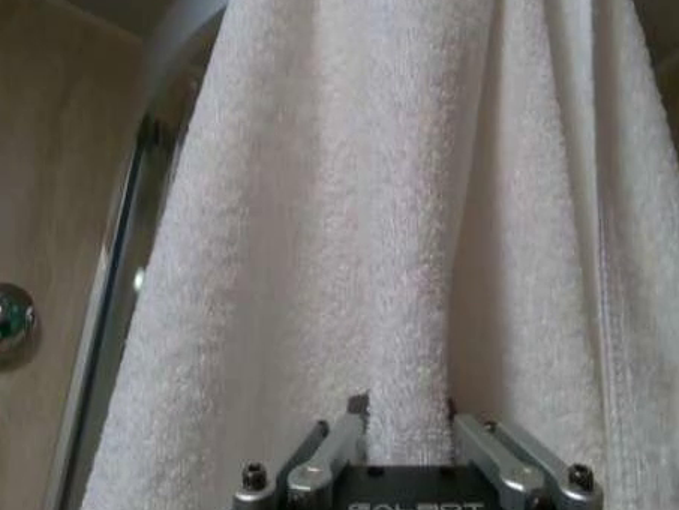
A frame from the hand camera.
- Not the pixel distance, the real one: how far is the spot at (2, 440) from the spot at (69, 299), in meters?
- Approximately 0.170 m.
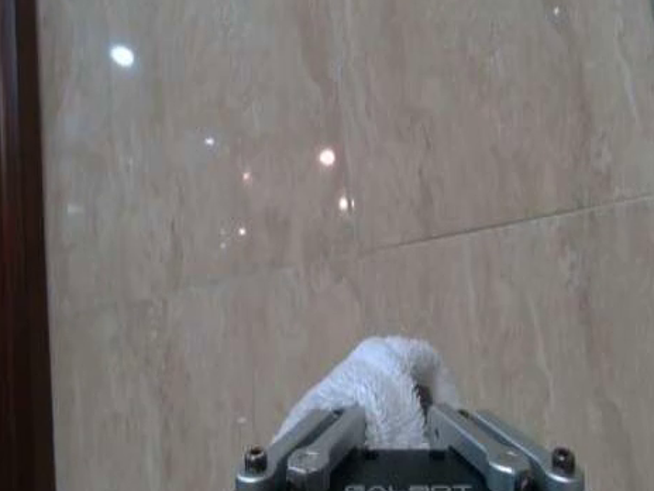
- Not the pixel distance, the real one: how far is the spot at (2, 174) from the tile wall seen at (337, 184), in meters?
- Approximately 0.255 m.
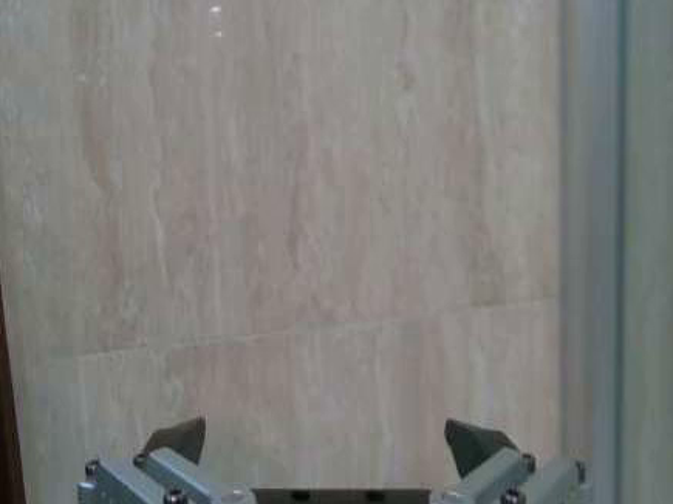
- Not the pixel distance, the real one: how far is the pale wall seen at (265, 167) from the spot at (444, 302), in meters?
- Approximately 0.178 m.
